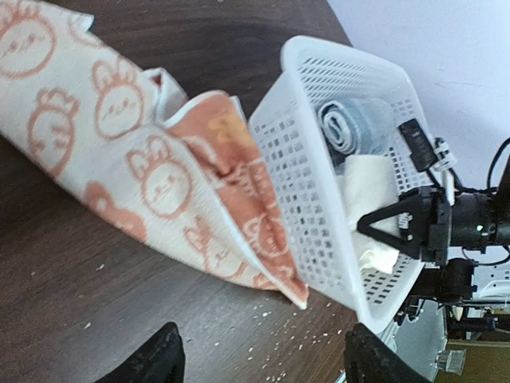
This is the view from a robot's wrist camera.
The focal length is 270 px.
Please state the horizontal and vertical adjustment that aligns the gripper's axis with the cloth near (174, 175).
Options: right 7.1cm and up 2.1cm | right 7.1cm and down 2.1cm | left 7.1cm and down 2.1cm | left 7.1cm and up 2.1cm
left 7.1cm and up 2.1cm
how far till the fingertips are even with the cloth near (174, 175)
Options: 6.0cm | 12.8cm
12.8cm
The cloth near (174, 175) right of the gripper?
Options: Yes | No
No
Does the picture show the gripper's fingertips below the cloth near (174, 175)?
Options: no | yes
yes
